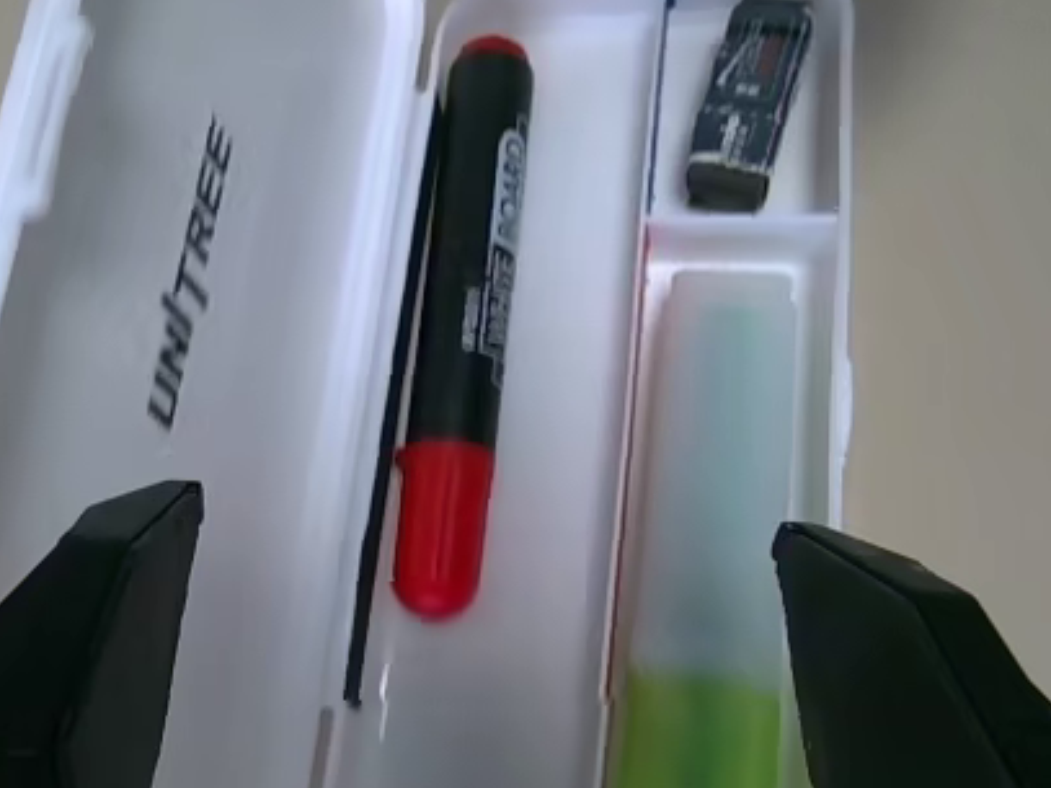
Q1. How wide does the red marker located at (448,458) measure? A rough figure will do. Tell me briefly.
A1. About 17 millimetres across.

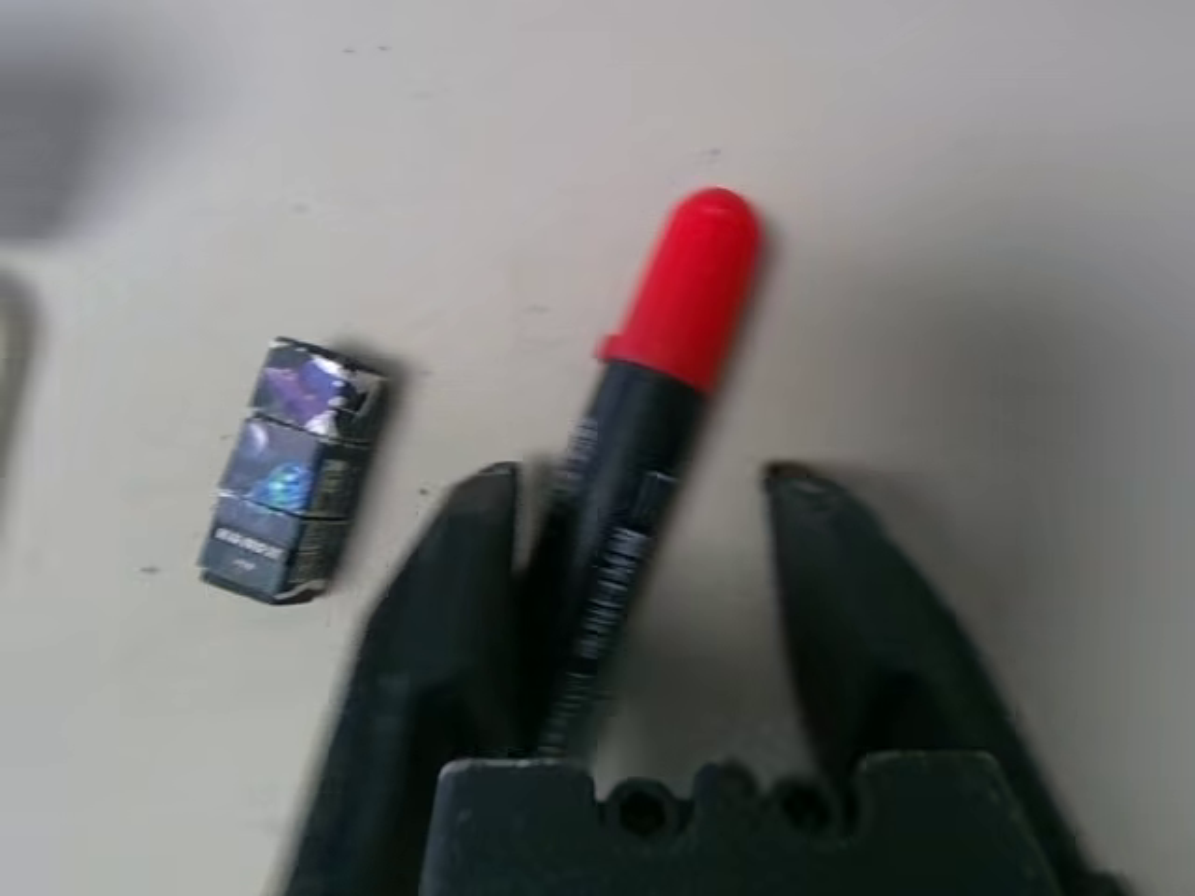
Q2. How wide does the marker located at (617,476) measure? A rough figure will do. Tell me briefly.
A2. About 19 millimetres across.

